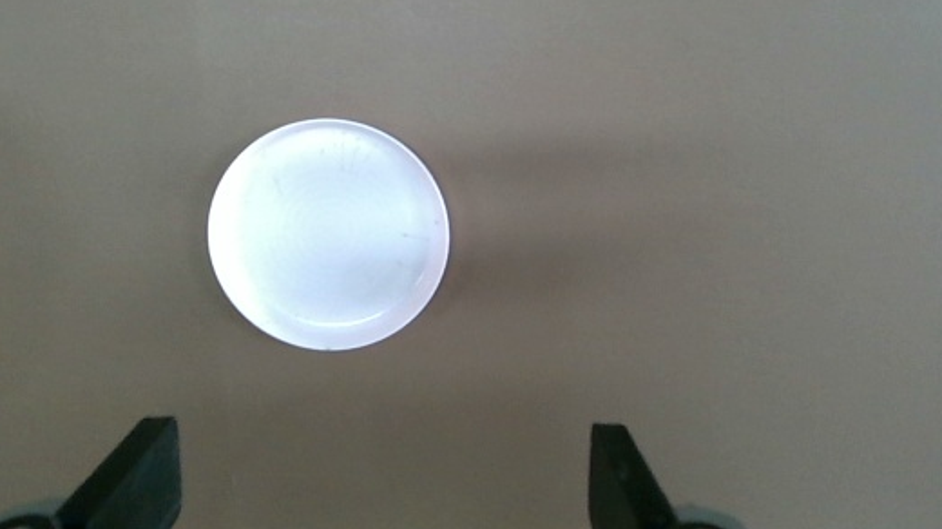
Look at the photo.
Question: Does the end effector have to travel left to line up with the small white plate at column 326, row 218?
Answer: yes

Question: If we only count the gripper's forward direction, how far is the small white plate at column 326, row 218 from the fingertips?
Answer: 39.3 cm

